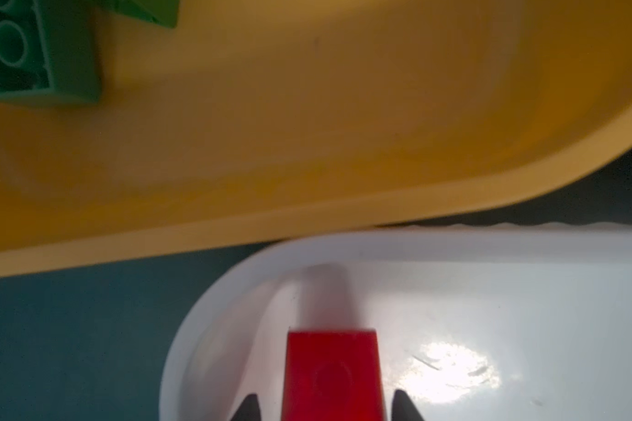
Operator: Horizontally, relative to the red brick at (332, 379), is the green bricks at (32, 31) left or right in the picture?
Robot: left
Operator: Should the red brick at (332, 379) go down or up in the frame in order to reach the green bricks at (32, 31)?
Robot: up
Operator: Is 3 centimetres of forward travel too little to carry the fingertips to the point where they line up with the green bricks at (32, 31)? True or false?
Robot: True.
